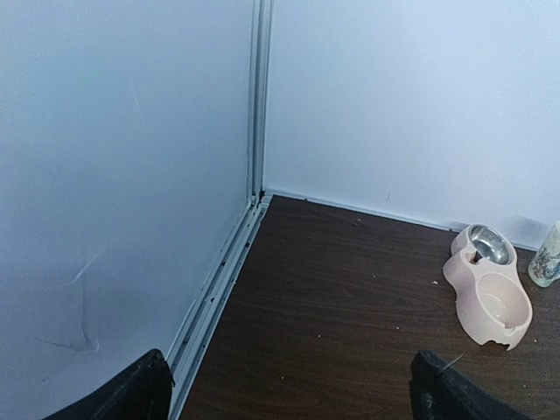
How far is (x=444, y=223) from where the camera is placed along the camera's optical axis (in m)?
0.655

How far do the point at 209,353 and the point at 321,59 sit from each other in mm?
545

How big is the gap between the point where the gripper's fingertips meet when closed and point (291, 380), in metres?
0.308

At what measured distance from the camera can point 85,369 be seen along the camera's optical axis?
0.206 m

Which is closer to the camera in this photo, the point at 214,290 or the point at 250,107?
the point at 214,290

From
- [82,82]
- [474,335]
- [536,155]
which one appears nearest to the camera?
[82,82]

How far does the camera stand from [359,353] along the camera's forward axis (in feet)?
1.285

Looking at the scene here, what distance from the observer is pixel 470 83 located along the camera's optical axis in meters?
0.464

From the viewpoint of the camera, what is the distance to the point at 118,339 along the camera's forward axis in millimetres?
260

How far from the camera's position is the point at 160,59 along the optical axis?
0.249 meters

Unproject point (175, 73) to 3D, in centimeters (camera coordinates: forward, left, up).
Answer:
(28.3, 12.4, 16.2)

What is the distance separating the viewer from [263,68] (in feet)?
1.732

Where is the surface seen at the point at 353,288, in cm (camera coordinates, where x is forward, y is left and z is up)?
(48.8, -11.2, -11.8)

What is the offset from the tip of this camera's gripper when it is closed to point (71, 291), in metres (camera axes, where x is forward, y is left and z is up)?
(0.099, 0.179, -0.007)

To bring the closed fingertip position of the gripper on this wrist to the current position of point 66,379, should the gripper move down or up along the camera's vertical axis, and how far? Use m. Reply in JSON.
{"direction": "down", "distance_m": 0.086}

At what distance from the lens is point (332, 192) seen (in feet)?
2.236

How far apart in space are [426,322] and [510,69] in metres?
0.519

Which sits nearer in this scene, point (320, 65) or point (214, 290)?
point (214, 290)

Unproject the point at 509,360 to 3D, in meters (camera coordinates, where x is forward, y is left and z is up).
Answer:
(0.370, -0.386, -0.246)

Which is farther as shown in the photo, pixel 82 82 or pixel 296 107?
pixel 296 107

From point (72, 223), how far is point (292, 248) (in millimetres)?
406

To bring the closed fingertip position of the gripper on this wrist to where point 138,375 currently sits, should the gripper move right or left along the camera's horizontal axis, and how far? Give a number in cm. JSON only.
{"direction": "left", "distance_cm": 4.6}

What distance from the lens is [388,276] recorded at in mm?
512

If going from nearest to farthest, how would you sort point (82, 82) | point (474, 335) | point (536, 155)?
point (82, 82)
point (474, 335)
point (536, 155)

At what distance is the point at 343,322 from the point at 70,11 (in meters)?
0.489

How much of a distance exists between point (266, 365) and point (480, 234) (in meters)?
0.531

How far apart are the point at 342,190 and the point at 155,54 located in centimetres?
51.3
